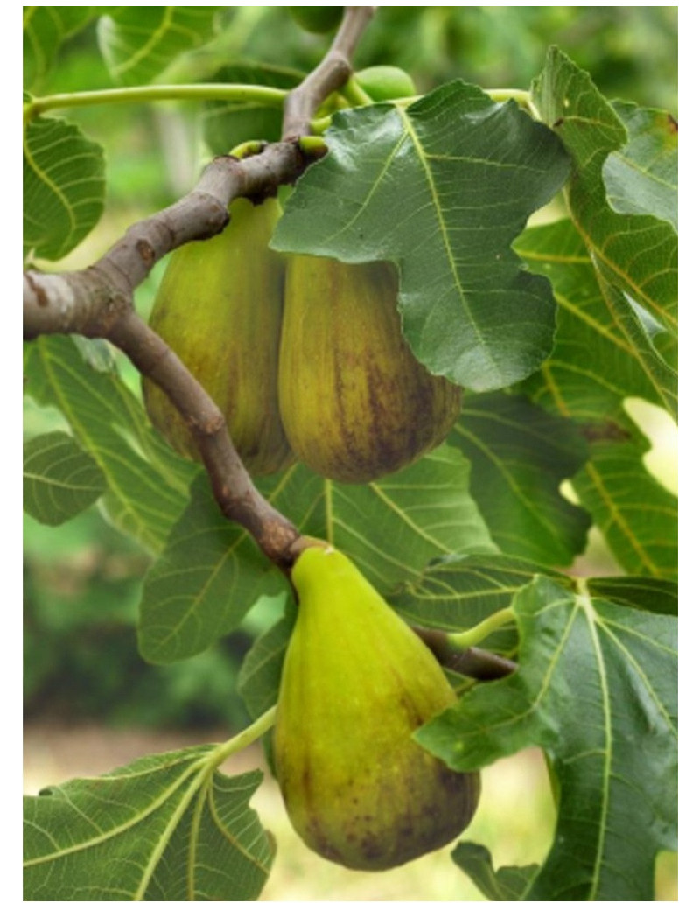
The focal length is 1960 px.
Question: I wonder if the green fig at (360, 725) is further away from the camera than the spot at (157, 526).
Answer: No.

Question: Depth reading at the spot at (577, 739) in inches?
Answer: Roughly 18.0 inches.

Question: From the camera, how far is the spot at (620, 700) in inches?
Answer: Roughly 18.3 inches.

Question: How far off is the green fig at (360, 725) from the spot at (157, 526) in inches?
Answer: Roughly 6.4 inches.

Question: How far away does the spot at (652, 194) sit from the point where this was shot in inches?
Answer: Roughly 19.7 inches.

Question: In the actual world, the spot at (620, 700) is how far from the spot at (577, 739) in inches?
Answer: Roughly 0.6 inches.

